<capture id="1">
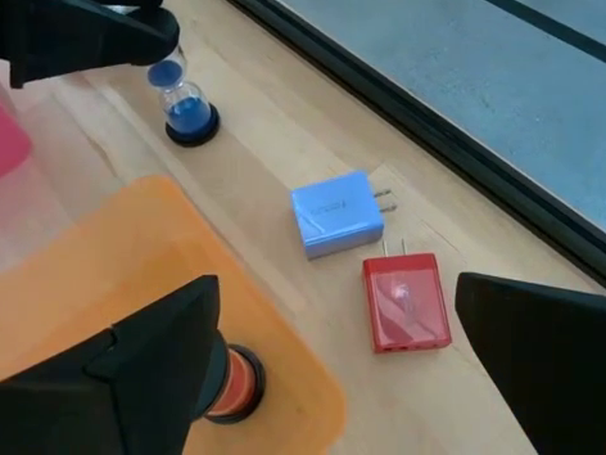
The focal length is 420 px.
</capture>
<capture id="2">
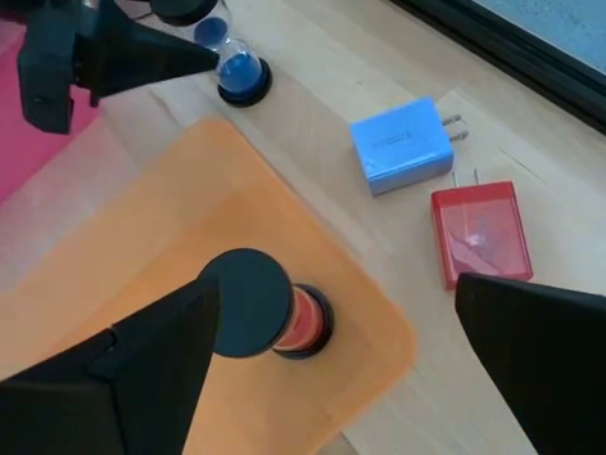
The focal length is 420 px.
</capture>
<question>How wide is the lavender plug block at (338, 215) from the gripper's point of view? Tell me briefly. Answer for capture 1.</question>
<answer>56 millimetres, roughly.</answer>
